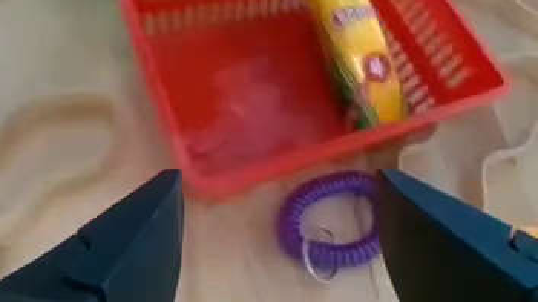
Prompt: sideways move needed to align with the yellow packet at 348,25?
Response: right 1.6 inches

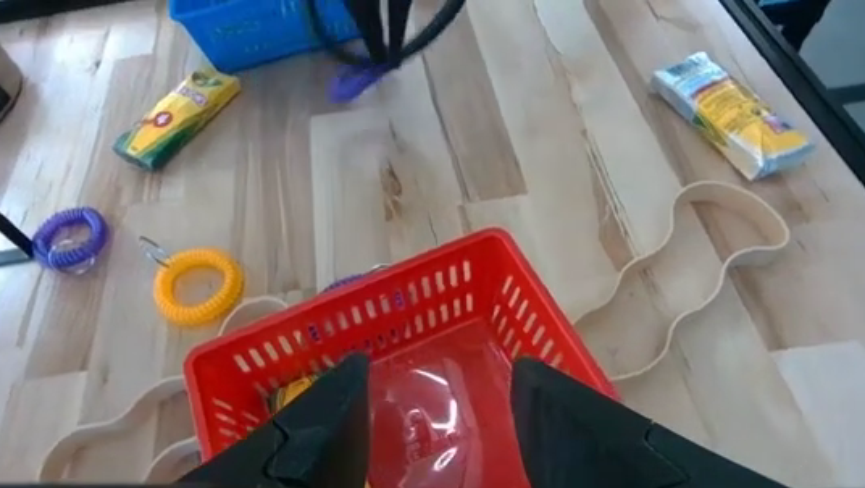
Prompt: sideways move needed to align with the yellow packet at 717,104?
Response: right 7.2 inches

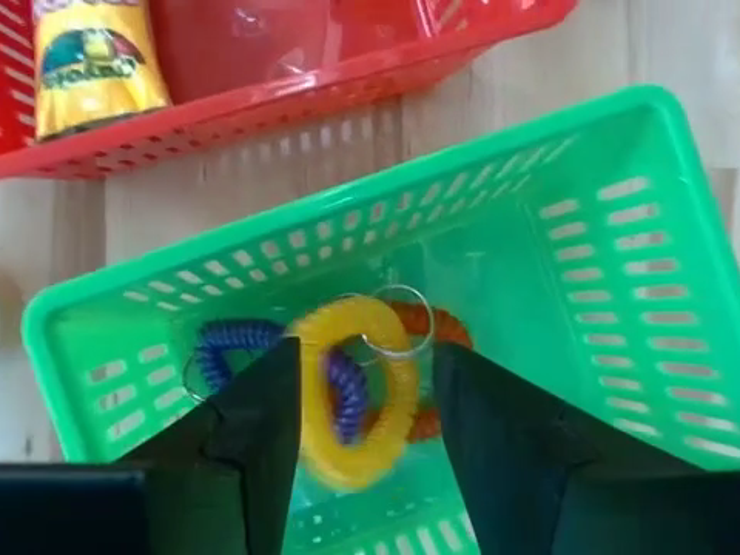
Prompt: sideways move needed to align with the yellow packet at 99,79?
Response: left 2.5 inches

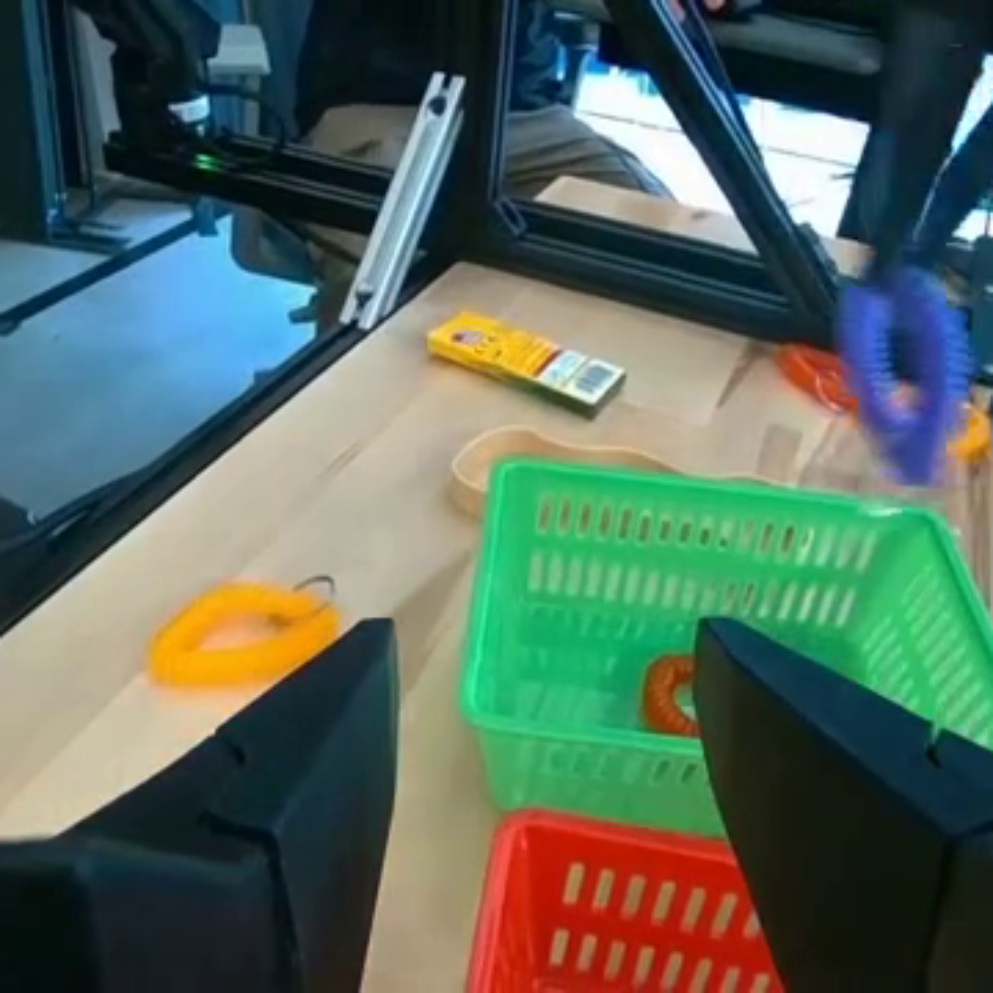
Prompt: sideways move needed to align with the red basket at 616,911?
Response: right 0.8 inches

